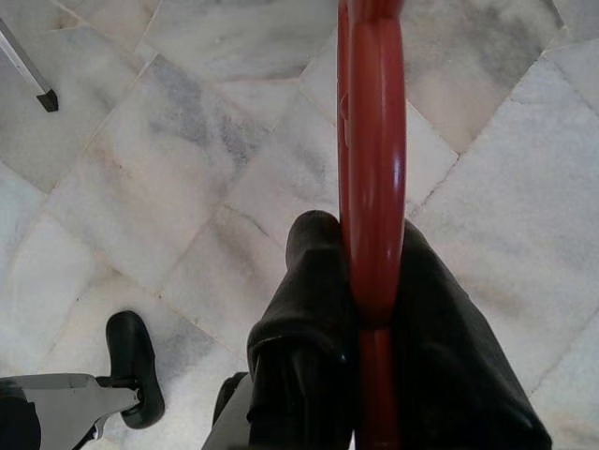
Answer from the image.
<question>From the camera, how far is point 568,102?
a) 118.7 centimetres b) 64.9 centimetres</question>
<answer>b</answer>
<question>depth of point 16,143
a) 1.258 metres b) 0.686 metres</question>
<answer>b</answer>
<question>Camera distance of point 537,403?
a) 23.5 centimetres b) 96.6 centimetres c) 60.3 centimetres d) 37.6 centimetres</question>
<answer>c</answer>
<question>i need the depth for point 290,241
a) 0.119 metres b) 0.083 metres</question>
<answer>b</answer>
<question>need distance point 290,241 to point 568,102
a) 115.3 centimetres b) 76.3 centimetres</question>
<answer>b</answer>
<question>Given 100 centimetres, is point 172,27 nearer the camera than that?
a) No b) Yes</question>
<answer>b</answer>
